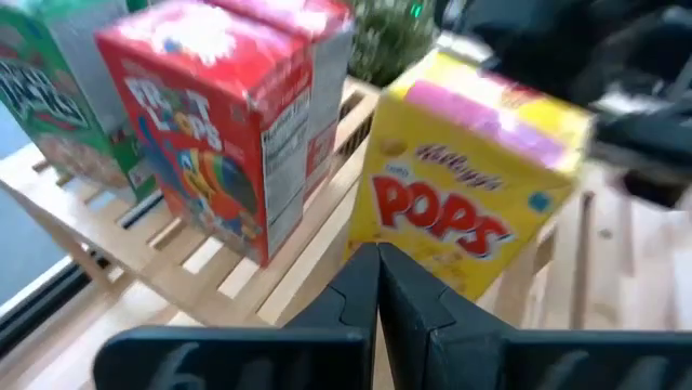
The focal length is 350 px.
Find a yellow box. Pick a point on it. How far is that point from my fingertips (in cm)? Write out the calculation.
Where the fingertips would meet: pixel (380, 259), depth: about 11.0 cm
Yellow box: pixel (474, 156), depth: about 12.2 cm
Ahead = object depth - fingertip depth = 12.2 - 11.0 = 1.2 cm
Right of the fingertips: about 3.4 cm
Down from the fingertips: about -3.4 cm
Straight-line distance = sqrt(ahead^2 + right^2 + down^2) = sqrt(1.2^2 + 3.4^2 + (-3.4)^2) = 5.0 cm
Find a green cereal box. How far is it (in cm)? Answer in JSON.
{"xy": [58, 95], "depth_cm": 16.6}
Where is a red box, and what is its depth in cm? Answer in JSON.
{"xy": [212, 72], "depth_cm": 12.0}
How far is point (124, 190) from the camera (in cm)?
21.3
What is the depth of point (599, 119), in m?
0.184
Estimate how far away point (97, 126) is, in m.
0.173
